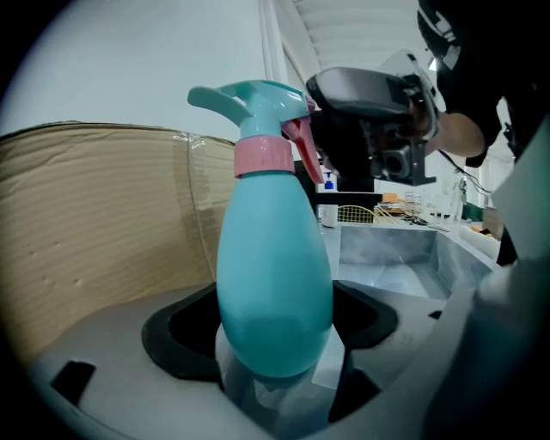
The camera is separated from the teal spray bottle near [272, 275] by 64 millimeters.
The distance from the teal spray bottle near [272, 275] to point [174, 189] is 135 millimeters.
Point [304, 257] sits 68 millimeters from the camera.
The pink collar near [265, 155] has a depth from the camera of 73 millimeters.
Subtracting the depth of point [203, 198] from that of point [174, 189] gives -32 millimeters.
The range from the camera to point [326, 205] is 397 millimeters.
